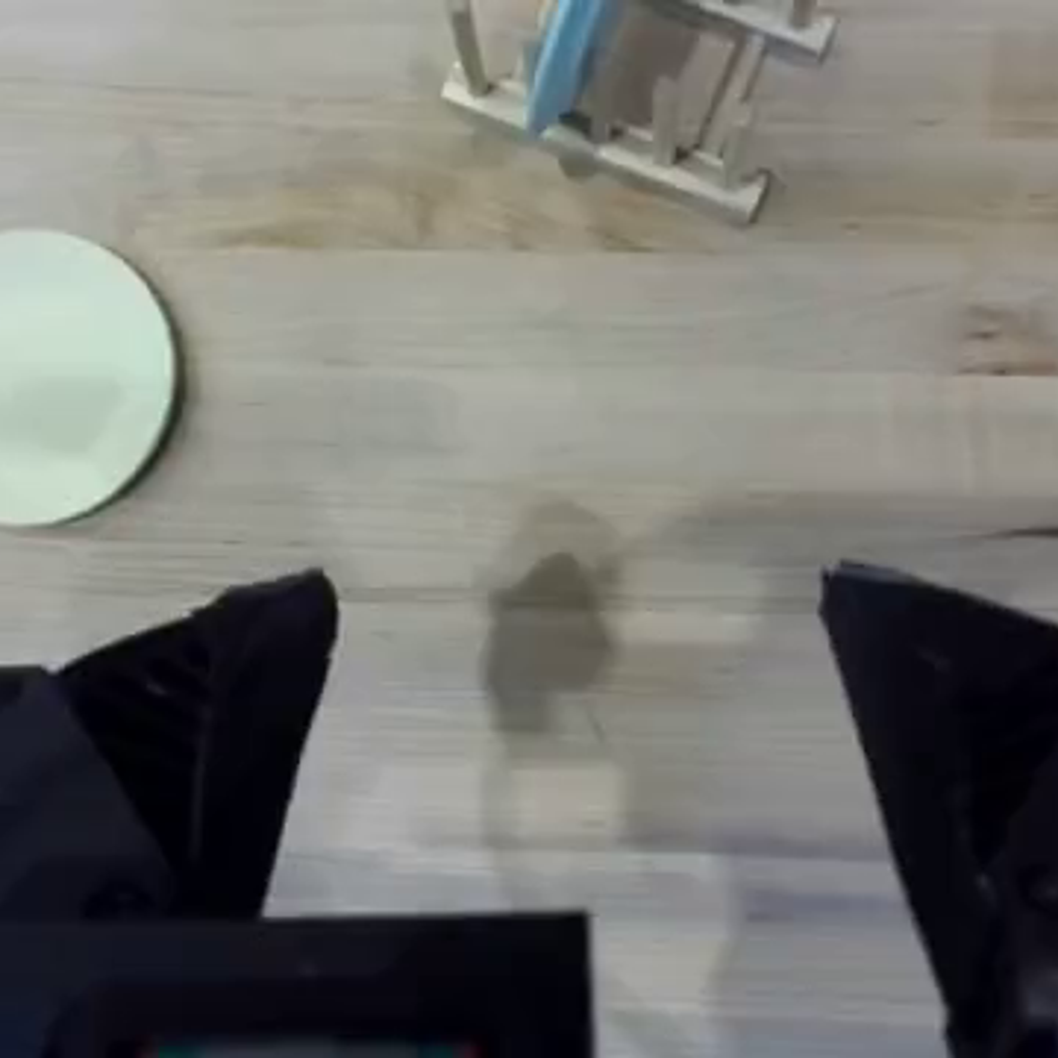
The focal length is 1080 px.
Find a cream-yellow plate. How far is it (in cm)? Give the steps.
Location: (33, 368)
Opposite edges: (29, 233), (29, 524)
Size in the image = 524 - 233 = 291 px
Real size ≈ 11.4 cm
Depth = focal length × real size / size in the image = 1080 × 11.4 / 291 = 42.3 cm
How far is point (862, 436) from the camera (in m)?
0.404
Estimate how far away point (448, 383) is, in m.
0.413
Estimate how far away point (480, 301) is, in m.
0.415
